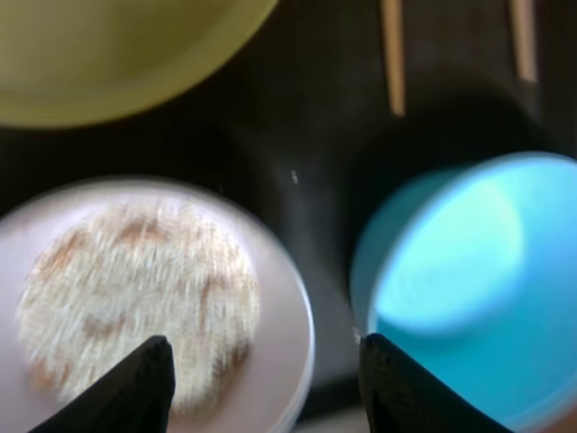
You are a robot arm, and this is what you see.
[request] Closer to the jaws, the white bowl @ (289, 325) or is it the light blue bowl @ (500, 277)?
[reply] the white bowl
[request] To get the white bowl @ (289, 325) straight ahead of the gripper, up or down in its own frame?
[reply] down
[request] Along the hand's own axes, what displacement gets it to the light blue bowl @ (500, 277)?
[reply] right: 12.1 cm, down: 4.2 cm and forward: 9.3 cm
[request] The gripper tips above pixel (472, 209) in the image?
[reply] no
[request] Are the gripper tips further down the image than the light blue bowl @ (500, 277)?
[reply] yes
